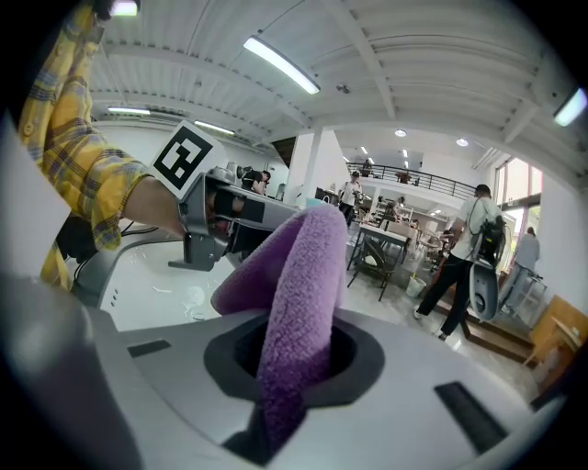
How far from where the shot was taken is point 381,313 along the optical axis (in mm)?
1273

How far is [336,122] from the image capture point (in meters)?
2.310

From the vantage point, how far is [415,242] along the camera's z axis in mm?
1931

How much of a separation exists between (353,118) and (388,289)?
9.975 feet

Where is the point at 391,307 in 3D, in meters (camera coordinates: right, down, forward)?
(1.149, 0.879, 1.384)

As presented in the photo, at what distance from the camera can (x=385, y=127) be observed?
185.6 cm

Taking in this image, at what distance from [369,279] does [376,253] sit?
79.0cm

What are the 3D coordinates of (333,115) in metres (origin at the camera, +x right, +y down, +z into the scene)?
(0.747, -2.511, 2.325)

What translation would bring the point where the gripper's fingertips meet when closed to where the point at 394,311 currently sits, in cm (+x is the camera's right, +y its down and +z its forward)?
(114.3, 84.6, 119.8)

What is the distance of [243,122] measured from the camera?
3162mm

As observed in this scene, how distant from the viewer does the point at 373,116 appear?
1.821 metres

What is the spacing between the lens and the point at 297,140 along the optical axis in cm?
333.1

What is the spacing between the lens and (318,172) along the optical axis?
2.923 m

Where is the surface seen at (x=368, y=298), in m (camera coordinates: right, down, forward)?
(0.883, 0.791, 1.516)

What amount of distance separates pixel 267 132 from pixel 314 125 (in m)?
1.906

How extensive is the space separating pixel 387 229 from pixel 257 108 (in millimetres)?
3769

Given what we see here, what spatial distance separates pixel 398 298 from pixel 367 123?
9.586 feet

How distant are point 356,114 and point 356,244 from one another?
2434 mm

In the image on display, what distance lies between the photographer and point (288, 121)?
3.014 metres
